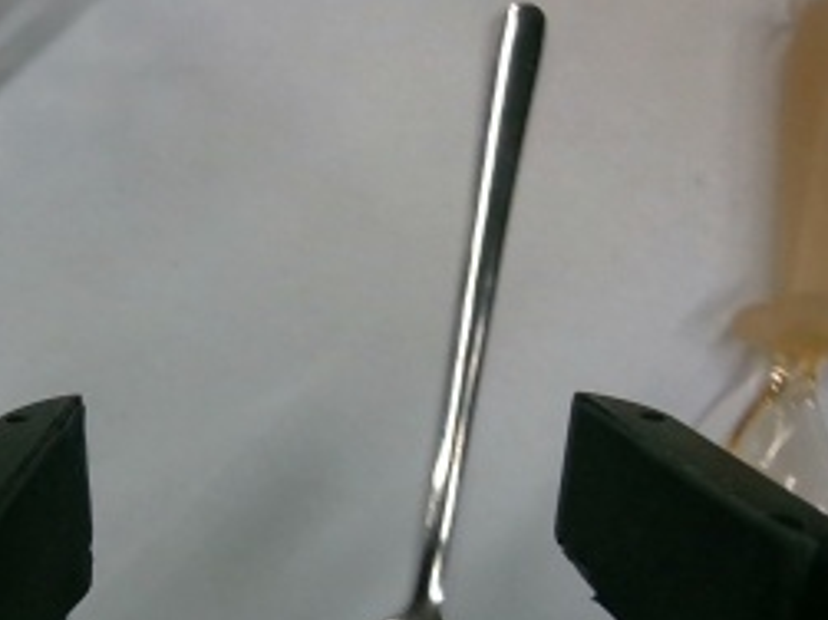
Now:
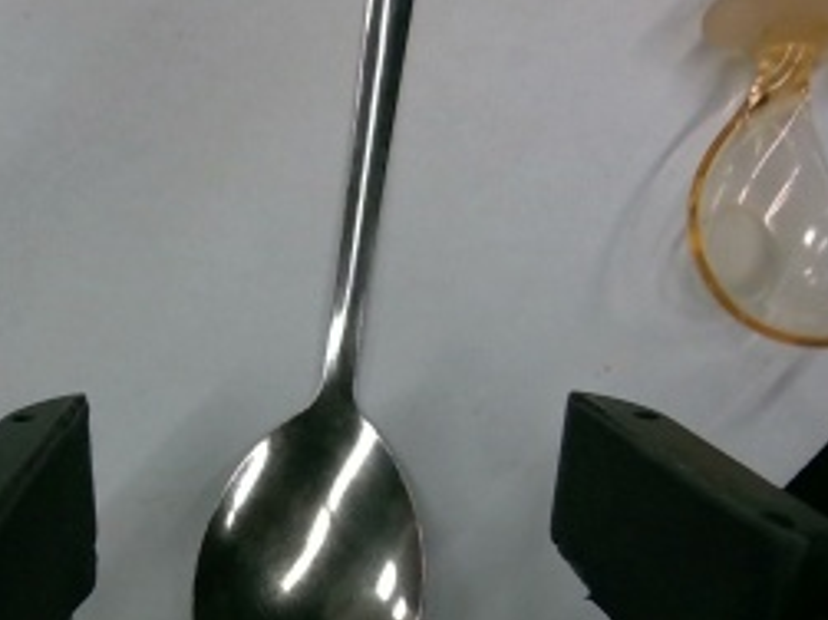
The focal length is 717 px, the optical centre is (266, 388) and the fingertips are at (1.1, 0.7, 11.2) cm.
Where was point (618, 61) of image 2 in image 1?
[661, 338]
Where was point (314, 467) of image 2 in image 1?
out of view
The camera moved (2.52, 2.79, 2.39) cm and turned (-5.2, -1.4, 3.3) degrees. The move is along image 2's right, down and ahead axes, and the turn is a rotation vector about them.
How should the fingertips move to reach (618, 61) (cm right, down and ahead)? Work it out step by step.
Match in image 1: (661, 338)
Lens distortion: small
With the camera's turn undone = (661, 338) rotated by (5.2, 1.4, -3.3) degrees = (684, 247)
Parallax in y = 247 - 61 = 186 px
Pixels from centre = 247 - 388 = -141 px
Depth = (focal length * move down - pixels from centre * move ahead) / parallax = (717 * 2.79 - (-141) * 2.39) / 186 = (2000.43 - (-336.99)) / 186 = 2337.42 / 186 = 12.6 cm
Right of the camera = (x - centre x) * depth / focal length = (618 - 266) * 12.6 / 717 = 6.2 cm
Down from the camera = (y - centre y) * depth / focal length = (61 - 388) * 12.6 / 717 = -5.7 cm
Offset = (right, down, depth) - fingertips = (6.2, -5.7, 12.6) - (1.1, 0.7, 11.2) = (5.1, -6.4, 1.4) cm
Between the fingers? no
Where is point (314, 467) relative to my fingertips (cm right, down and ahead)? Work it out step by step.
Match in image 1: out of view, so can't triangulate
Depth ~ 11.5 cm
Right of the camera = (x - centre x) * depth / focal length = (314 - 266) * 11.5 / 717 = 0.8 cm
Down from the camera = (y - centre y) * depth / focal length = (467 - 388) * 11.5 / 717 = 1.3 cm
Offset = (right, down, depth) - fingertips = (0.8, 1.3, 11.5) - (1.1, 0.7, 11.2) = (-0.3, 0.6, 0.3) cm
Between the fingers? yes
